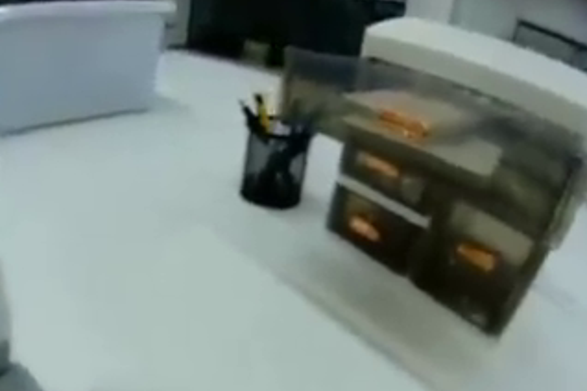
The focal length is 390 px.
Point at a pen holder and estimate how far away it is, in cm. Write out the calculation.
Pixel: (274, 163)
Edges: (244, 158), (302, 169)
Size in the image = √((302 − 244)² + (169 − 158)²) = 59 px
Actual size ≈ 7.1 cm
Distance from the camera = focal length × actual size ÷ size in the image = 390 × 7.1 ÷ 59 = 46.9 cm
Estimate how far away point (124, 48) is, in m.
0.68
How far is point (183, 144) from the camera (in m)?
0.64
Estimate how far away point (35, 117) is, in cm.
64.6
